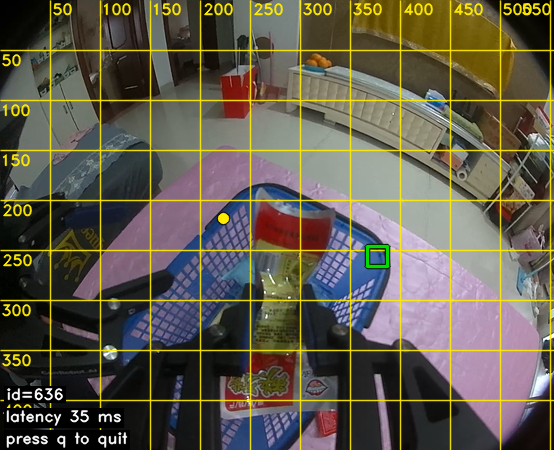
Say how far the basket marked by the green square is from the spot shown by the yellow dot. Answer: About 16.4 cm apart.
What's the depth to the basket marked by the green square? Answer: Approximately 19.5 cm.
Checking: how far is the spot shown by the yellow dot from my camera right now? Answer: It's roughly 21.8 cm from the lens.
